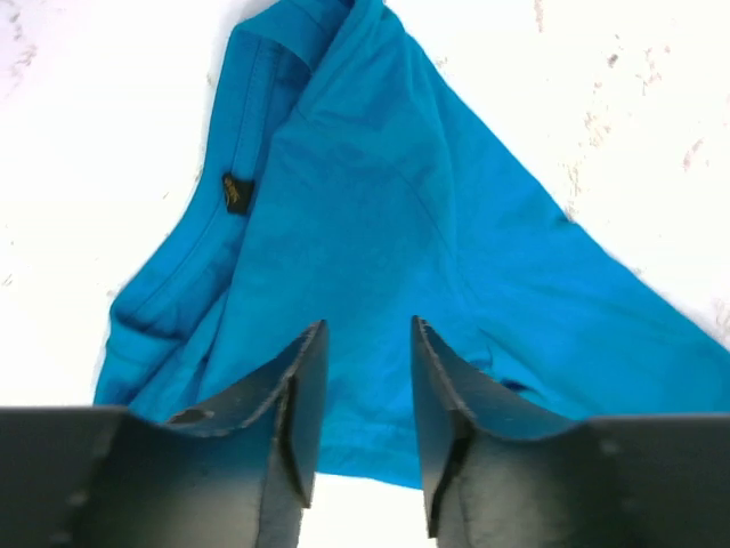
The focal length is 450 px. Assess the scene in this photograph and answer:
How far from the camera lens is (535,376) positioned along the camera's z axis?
31.7 cm

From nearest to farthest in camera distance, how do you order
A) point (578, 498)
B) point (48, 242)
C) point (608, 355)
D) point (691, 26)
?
point (578, 498), point (48, 242), point (691, 26), point (608, 355)

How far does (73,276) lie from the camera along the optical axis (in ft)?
0.661

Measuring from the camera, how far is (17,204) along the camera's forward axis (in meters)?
0.184

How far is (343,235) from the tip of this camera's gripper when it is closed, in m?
0.093

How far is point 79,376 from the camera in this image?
0.714ft

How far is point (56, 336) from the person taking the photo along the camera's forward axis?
0.682 feet

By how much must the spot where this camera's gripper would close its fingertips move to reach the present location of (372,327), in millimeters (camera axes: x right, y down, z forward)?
(2, 11, 112)

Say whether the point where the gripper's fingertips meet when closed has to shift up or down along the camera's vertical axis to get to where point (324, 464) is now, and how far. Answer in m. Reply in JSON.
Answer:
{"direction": "down", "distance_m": 0.098}

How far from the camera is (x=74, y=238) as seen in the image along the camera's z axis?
0.196 m

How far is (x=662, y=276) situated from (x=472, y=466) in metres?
0.364

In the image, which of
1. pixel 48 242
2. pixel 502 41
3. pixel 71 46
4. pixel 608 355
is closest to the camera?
pixel 71 46

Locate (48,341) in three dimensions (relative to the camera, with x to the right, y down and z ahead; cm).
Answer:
(-15.1, 3.1, 20.7)

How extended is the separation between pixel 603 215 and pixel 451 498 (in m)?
0.280

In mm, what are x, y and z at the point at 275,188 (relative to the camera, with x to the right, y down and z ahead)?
(-45, -41, 211)

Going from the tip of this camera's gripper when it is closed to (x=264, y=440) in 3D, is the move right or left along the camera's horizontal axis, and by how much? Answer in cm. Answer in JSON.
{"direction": "left", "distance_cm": 1.7}

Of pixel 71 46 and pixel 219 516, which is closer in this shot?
pixel 219 516

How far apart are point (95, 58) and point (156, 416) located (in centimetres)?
15.9

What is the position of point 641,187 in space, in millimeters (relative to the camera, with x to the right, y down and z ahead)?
(192, -62, 314)

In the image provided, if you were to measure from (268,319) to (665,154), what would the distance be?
29.4 centimetres

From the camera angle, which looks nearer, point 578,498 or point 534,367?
point 578,498

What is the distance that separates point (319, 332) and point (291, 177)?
3.89 inches

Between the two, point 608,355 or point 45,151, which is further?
point 608,355

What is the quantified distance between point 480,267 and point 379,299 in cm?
6.8

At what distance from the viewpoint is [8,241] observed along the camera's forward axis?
7.39 inches

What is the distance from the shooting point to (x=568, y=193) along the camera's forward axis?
292 mm

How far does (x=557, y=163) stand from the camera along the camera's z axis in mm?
280
